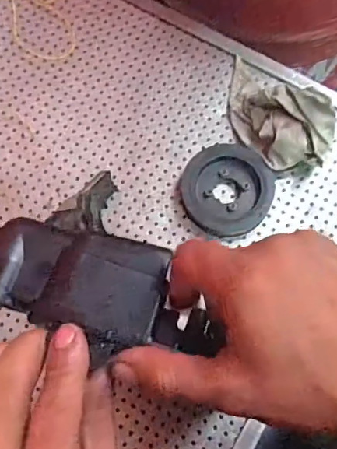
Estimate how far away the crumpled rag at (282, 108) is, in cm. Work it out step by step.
Endpoints: (227, 102), (331, 146)
Real size ≈ 17.2 cm
Size in pixels = √((331 - 227)² + (146 - 102)²) = 113 px
Focal length ≈ 500 px
Depth = focal length × real size / size in pixels = 500 × 17.2 / 113 = 76.1 cm
